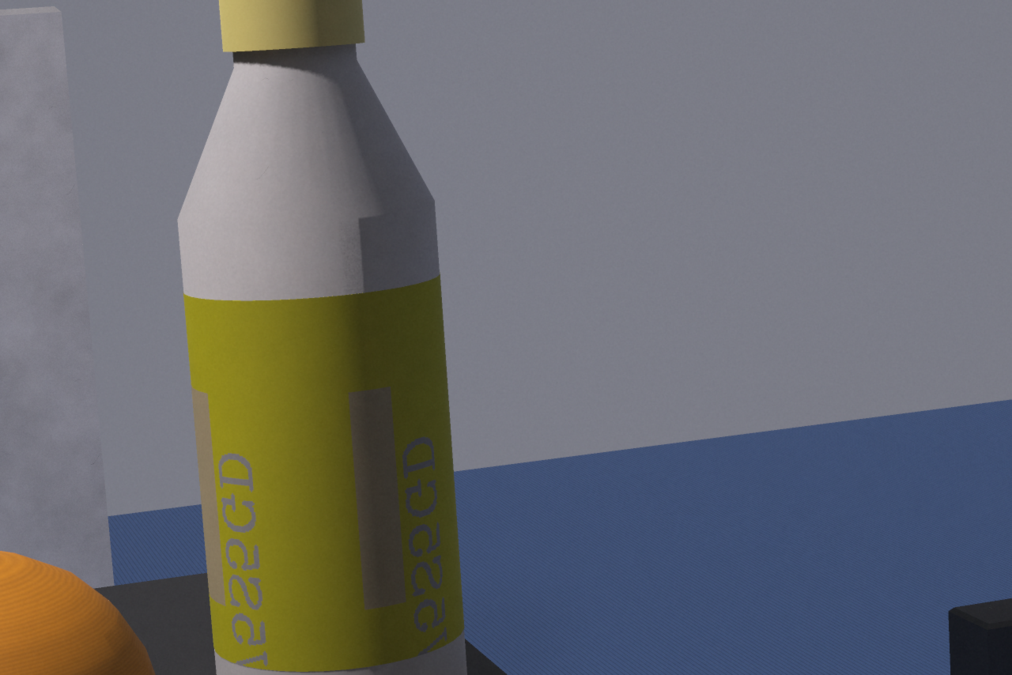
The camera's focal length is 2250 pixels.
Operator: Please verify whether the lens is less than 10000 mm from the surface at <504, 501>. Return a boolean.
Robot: True
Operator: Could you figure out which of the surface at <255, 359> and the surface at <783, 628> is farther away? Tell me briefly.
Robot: I think the surface at <783, 628>.
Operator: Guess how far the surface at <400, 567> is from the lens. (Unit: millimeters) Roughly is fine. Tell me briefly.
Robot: It's 470 mm away.
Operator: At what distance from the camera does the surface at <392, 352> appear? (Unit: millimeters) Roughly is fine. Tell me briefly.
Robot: 464 mm or so.
